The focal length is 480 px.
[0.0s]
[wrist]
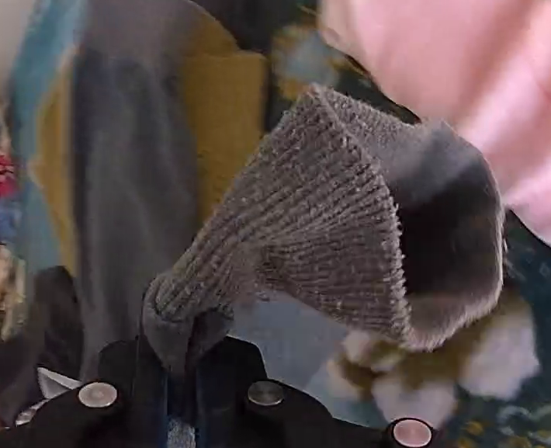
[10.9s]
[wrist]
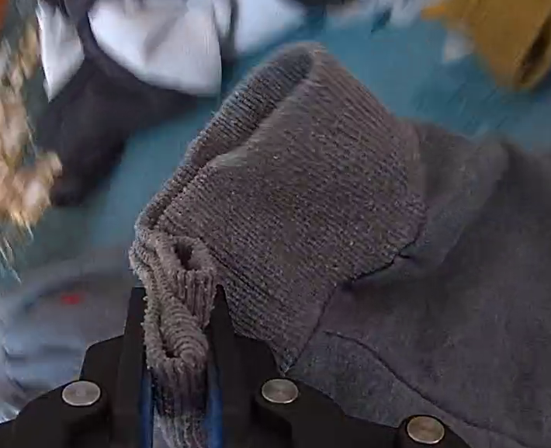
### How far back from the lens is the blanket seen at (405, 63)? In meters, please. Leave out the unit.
0.271

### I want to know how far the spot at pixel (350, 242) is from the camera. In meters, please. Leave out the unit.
0.136

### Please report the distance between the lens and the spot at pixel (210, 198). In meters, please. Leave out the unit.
0.126

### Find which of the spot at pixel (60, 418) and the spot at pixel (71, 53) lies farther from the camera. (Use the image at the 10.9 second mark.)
spot at pixel (71, 53)

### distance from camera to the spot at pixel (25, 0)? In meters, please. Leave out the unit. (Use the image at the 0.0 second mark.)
1.442

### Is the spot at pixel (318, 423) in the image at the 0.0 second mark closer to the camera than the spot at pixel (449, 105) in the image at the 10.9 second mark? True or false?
true

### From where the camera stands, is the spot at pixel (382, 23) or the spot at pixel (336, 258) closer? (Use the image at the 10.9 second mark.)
spot at pixel (336, 258)

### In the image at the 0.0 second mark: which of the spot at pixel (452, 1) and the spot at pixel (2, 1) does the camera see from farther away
spot at pixel (2, 1)

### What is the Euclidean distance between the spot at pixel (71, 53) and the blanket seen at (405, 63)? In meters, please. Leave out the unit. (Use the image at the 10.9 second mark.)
0.336

